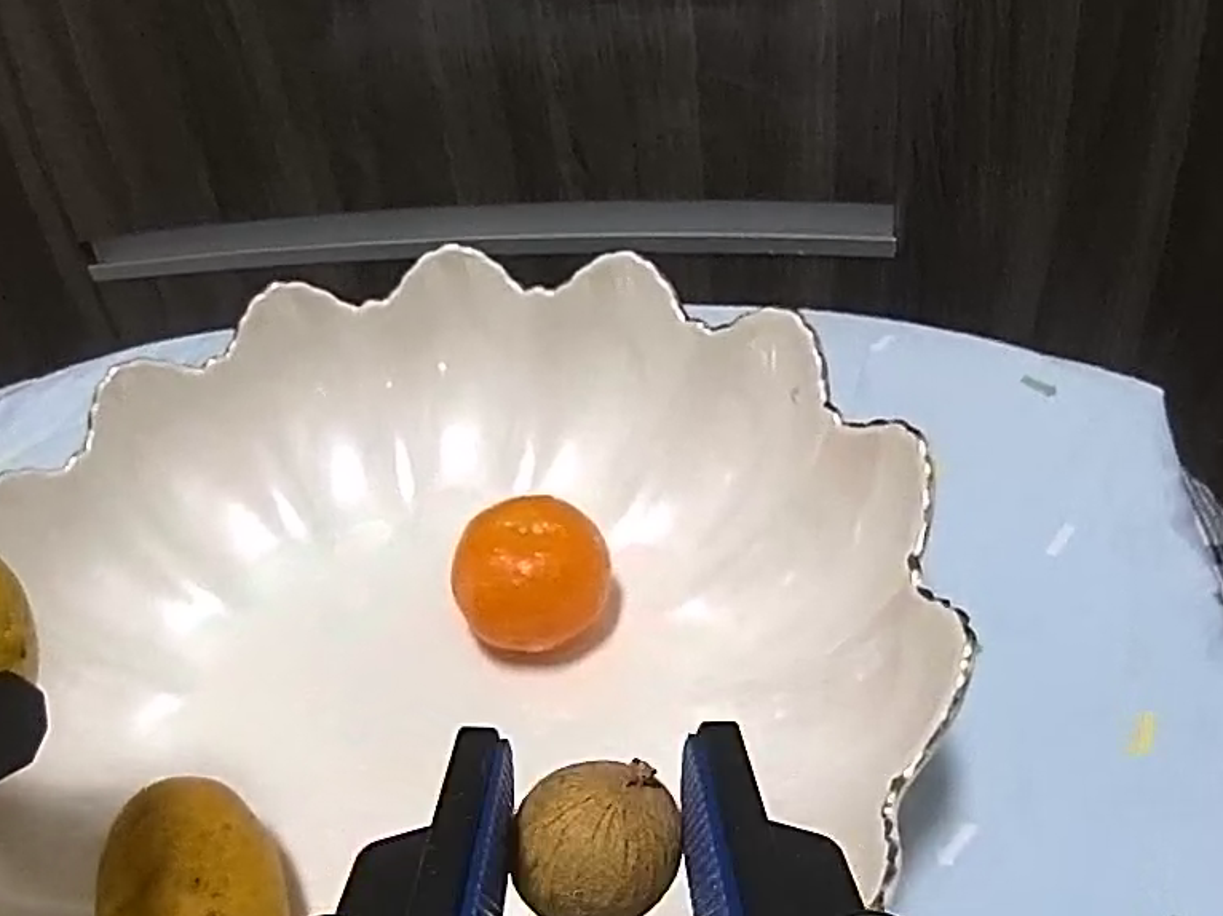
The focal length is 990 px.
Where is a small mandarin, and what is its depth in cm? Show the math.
Location: (530, 575)
Opposite edges: (455, 600), (608, 549)
Size in pixels = √((608 − 455)² + (600 − 549)²) = 161 px
True size ≈ 4.5 cm
Distance from the camera = focal length × true size / size in pixels = 990 × 4.5 / 161 = 27.7 cm
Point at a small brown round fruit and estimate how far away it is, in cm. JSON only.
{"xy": [593, 862], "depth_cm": 10.8}
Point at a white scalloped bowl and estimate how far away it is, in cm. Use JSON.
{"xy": [238, 552], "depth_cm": 31.8}
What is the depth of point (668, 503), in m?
0.31
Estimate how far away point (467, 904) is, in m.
0.08
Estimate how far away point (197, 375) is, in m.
0.32
